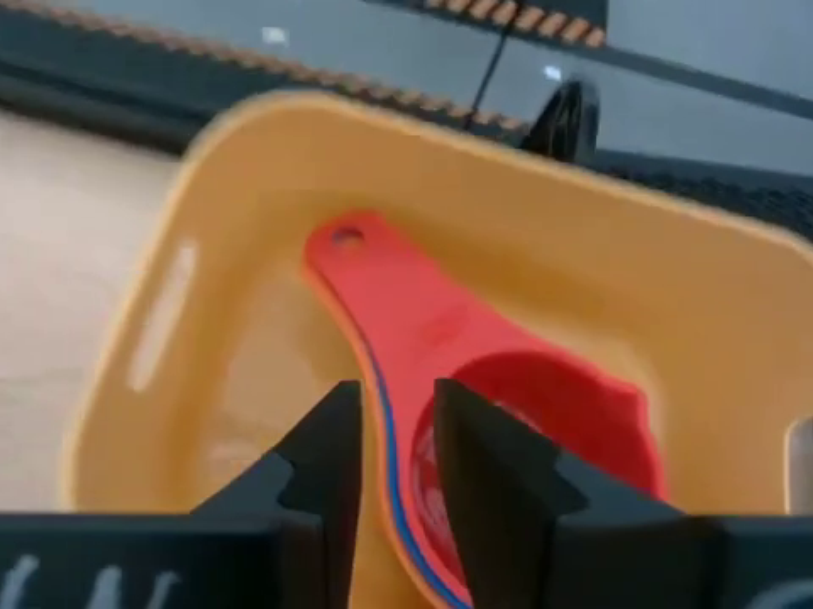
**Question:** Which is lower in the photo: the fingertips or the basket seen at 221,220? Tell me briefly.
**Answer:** The fingertips are lower in the photo.

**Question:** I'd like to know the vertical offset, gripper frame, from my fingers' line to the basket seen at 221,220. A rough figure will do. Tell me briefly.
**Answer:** Move 21 millimetres up.

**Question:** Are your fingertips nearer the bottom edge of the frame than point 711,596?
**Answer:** No.

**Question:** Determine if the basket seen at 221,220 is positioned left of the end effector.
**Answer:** yes

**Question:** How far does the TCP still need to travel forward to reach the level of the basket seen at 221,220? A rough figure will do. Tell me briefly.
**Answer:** Around 75 millimetres to go.

